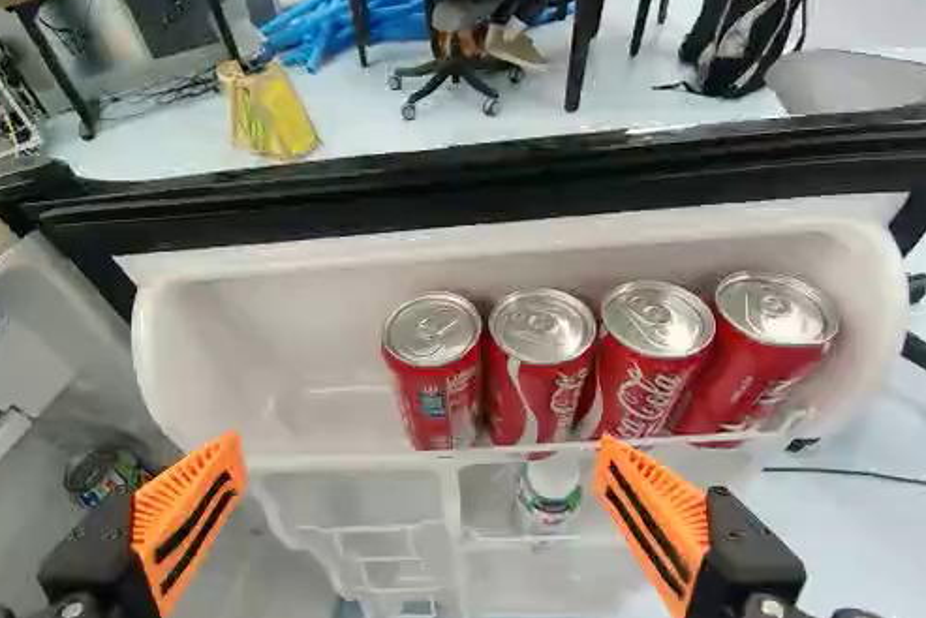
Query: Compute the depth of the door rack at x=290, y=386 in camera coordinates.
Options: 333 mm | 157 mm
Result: 333 mm
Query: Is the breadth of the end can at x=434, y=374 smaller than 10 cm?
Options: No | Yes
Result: Yes
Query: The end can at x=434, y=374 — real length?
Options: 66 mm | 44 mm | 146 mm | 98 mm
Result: 98 mm
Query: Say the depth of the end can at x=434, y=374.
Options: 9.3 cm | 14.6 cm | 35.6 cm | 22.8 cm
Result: 22.8 cm
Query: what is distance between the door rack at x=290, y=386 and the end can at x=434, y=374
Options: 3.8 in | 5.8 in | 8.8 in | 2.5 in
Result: 5.8 in
